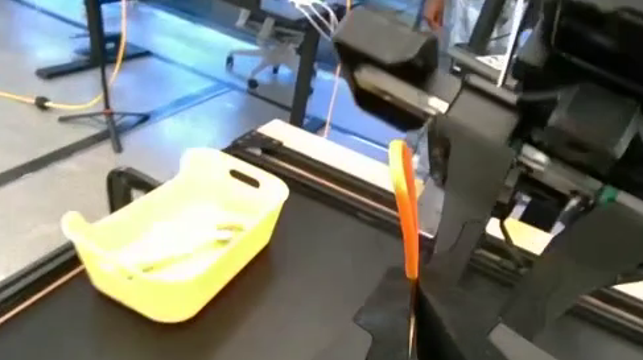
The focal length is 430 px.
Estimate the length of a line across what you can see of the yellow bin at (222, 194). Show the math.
Real span ≈ 22.1 cm
Edges: (92, 284), (284, 184)
Apparent span = √((284 − 92)² + (284 − 184)²) = 216 px
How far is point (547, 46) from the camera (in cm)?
13.3
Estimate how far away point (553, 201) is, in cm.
15.7
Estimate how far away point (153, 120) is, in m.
2.277
